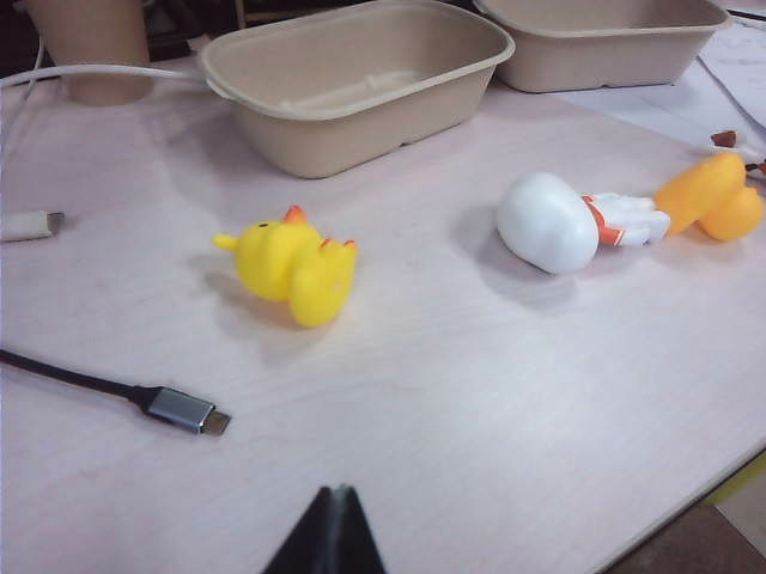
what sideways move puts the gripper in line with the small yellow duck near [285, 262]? It's 3.4 cm to the left.
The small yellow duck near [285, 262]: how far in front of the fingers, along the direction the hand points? That'd be 12.7 cm.
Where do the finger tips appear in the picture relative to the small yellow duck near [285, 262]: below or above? In the picture, the finger tips are below the small yellow duck near [285, 262].
